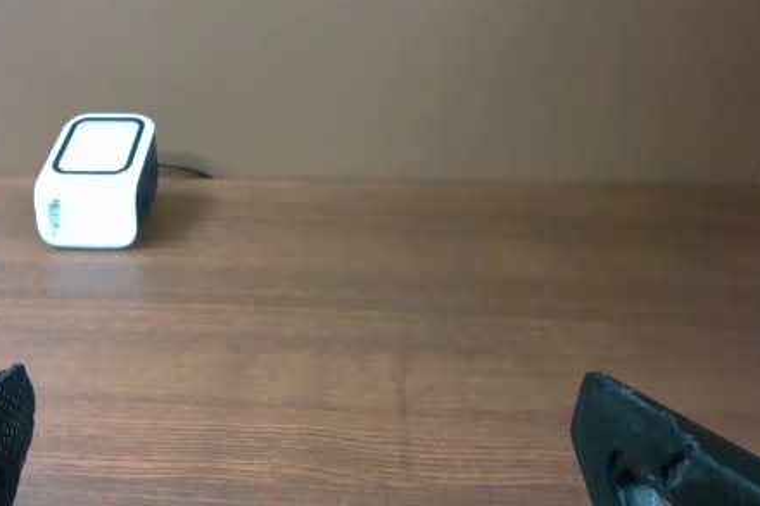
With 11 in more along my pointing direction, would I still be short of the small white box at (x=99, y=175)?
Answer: Yes.
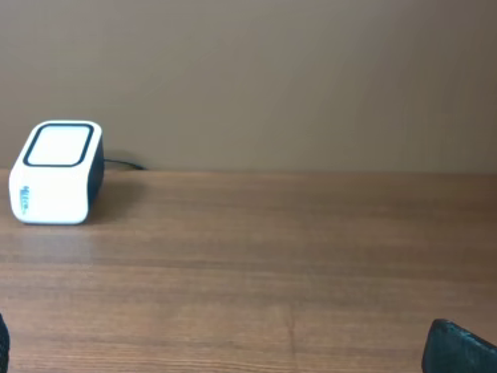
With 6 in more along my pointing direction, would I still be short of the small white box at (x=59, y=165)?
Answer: Yes.
